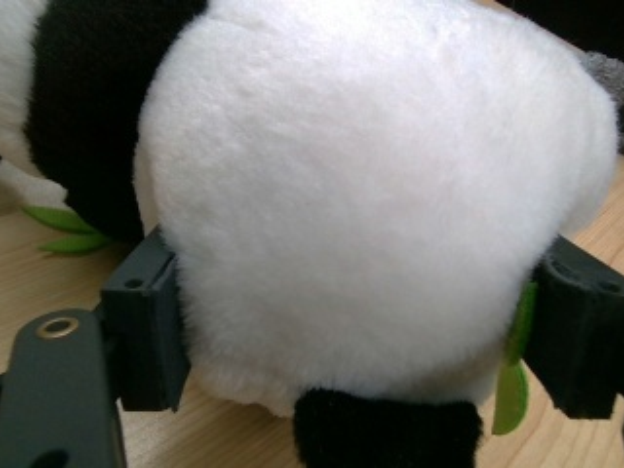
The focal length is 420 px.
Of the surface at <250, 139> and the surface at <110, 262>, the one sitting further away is the surface at <110, 262>.
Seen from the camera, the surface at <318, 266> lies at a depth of 71 mm.
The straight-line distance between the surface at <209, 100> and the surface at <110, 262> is 105 mm.
